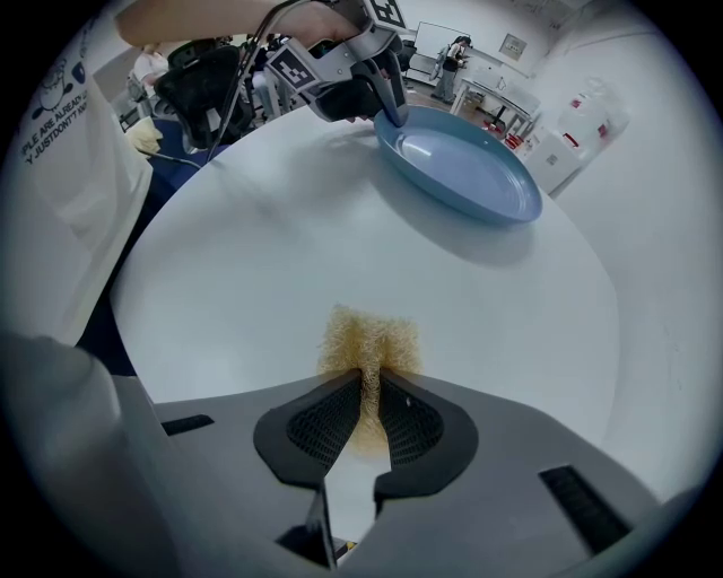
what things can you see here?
a white table, a blue oval dish, a tan fibrous scrubber, two grippers, a black chair and some people in the background.
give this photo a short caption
gripper pinching a scrubber over a white table
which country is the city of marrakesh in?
morocco
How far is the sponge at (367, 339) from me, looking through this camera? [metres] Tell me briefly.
Looks like 0.112 m.
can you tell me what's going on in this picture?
a gripper holds a tan scrubby pad above a white table while another gripper, on the far side, holds the edge of a blue dish.
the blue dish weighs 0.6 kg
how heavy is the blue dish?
0.6 kg
